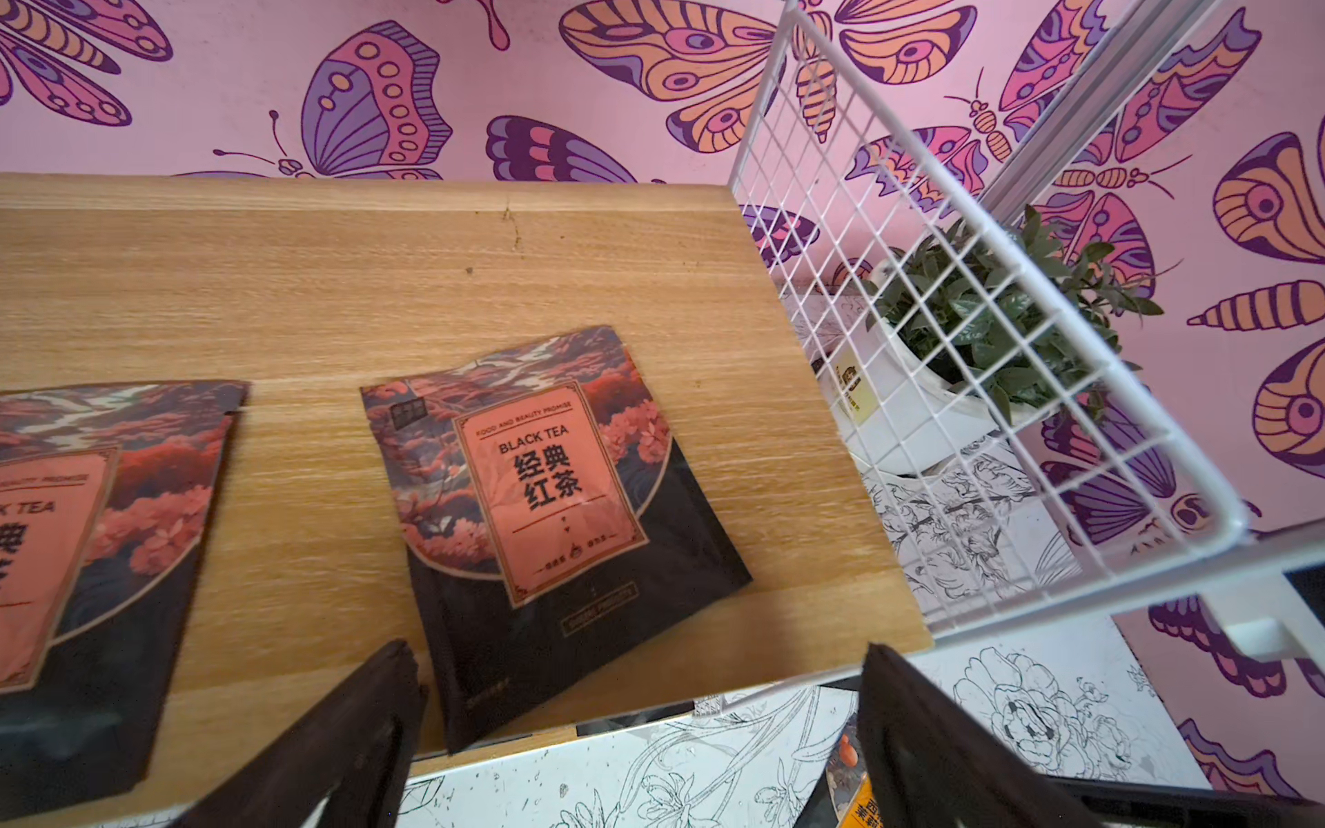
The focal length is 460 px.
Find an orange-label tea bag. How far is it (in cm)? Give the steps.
Position in the image: (559, 513)
Edges: (522, 397), (580, 573)
Size in the image = √((580 − 522)² + (573 − 397)²) = 185 px
True size ≈ 5.1 cm
Distance from the camera = focal length × true size ÷ size in the image = 460 × 5.1 ÷ 185 = 12.7 cm
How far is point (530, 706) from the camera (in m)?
0.098
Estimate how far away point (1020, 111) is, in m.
0.471
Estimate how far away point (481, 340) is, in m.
0.155
